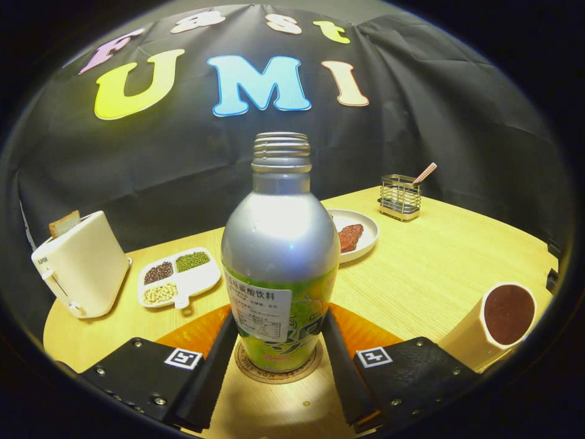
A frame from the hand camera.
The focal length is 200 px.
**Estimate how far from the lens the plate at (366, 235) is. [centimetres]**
36.2

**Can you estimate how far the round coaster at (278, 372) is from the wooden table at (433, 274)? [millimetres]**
260

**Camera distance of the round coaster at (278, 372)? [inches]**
4.8

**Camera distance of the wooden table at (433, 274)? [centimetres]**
23.7

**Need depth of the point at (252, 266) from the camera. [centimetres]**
8.1

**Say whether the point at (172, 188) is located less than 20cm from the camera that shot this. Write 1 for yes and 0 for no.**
0

